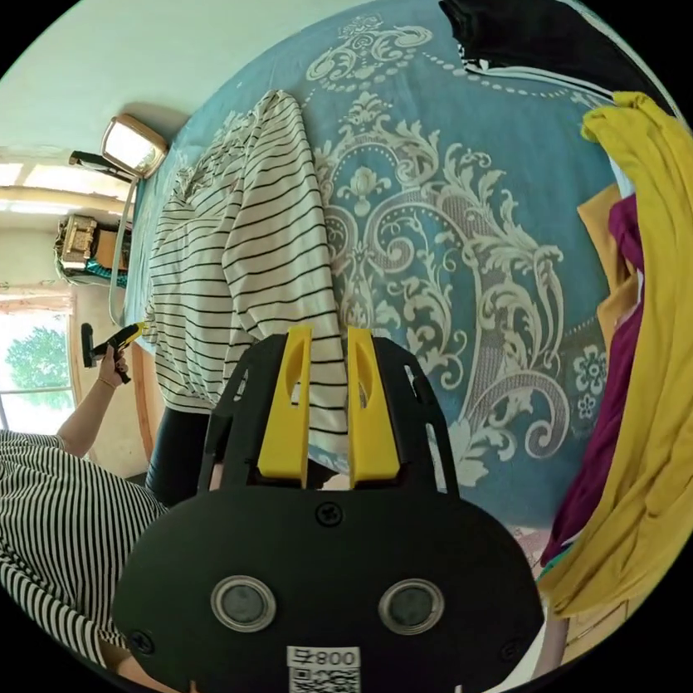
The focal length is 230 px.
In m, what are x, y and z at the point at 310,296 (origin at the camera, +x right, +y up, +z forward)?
(-0.041, 0.057, 0.262)

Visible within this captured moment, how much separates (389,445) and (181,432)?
0.576 m

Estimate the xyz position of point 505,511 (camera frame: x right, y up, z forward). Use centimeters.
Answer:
(15.9, -16.2, 16.7)

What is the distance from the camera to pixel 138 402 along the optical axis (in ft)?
9.424

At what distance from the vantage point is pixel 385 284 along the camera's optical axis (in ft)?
0.740

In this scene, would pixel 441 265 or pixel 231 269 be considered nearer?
pixel 441 265

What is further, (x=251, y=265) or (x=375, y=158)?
(x=251, y=265)

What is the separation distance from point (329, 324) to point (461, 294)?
13.6 centimetres

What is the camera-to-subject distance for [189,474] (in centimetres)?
42.7

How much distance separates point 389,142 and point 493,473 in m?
0.367

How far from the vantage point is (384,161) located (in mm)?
216

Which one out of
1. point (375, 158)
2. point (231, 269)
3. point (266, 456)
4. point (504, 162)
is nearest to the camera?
point (266, 456)

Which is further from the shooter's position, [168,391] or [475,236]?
[168,391]

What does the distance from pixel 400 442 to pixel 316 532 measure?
0.121 feet

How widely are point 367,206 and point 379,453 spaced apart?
0.821 feet

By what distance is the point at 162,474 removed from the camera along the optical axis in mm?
412

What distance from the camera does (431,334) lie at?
0.679 feet

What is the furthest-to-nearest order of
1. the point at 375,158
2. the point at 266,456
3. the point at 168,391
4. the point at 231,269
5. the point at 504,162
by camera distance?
the point at 168,391 → the point at 231,269 → the point at 375,158 → the point at 504,162 → the point at 266,456

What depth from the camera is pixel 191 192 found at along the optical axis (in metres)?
0.462

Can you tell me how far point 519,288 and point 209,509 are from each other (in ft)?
0.785

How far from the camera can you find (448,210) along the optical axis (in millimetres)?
189

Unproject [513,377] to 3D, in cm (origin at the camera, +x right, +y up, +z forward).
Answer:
(14.5, -2.8, 17.4)

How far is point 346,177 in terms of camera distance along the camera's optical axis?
242mm
